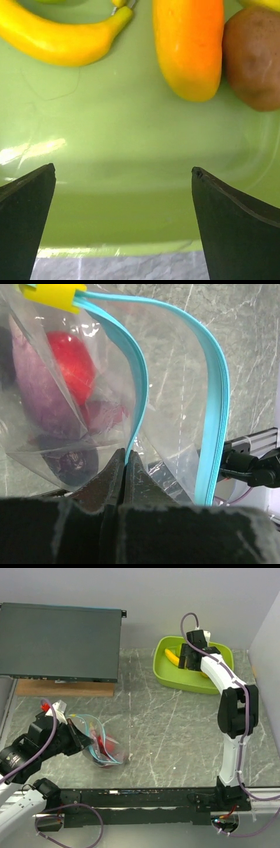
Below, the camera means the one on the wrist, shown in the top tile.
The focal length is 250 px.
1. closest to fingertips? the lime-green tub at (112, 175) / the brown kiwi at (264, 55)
lime-green tub
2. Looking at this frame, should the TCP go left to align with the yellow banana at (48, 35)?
Yes
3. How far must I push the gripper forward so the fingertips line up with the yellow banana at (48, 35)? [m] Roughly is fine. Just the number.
0.12
